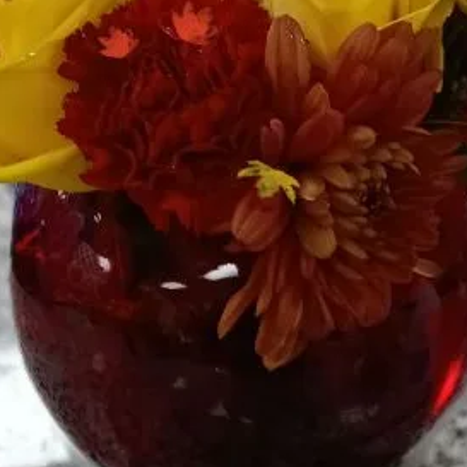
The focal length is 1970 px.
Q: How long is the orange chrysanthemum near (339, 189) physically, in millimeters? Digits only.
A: 90
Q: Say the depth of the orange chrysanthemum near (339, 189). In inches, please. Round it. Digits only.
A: 20
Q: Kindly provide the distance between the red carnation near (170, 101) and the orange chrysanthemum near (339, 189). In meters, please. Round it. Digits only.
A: 0.05
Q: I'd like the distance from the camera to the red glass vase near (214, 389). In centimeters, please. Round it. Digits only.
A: 55
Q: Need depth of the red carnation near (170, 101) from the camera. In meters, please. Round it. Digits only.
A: 0.51
